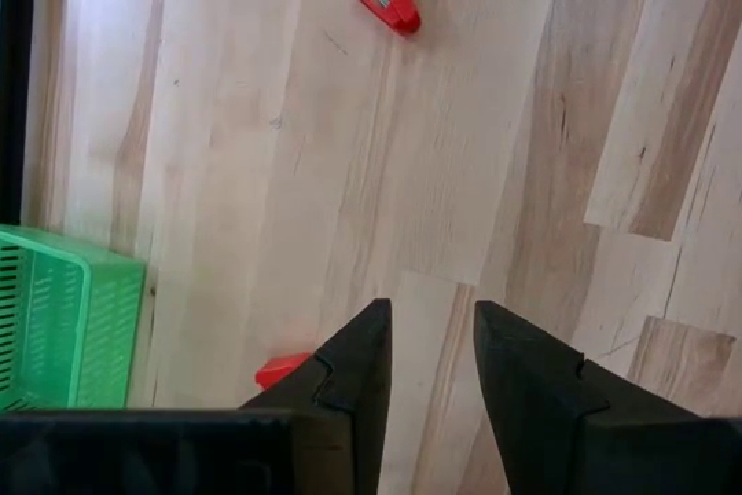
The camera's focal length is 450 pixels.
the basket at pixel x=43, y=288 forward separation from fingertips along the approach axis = 18.7 cm
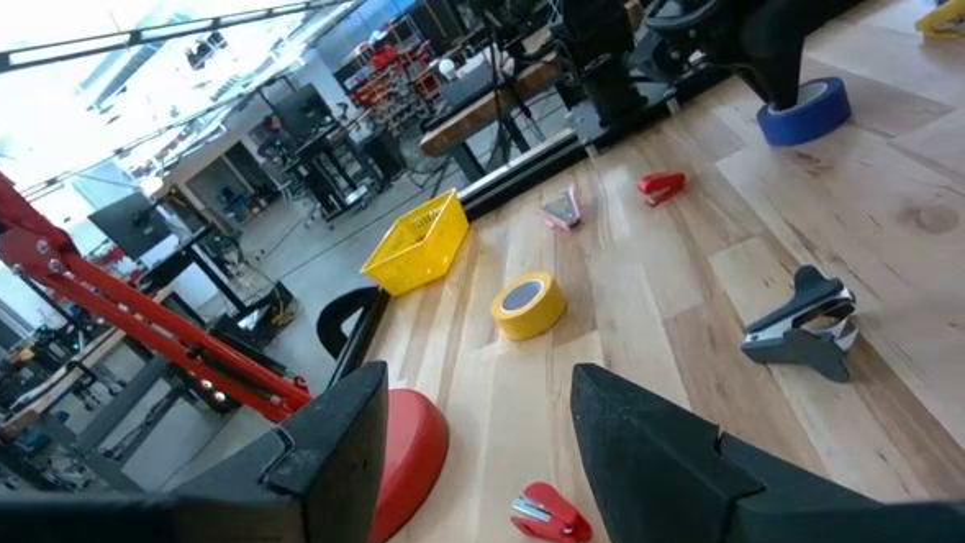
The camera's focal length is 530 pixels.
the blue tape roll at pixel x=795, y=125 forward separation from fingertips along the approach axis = 34.7 cm
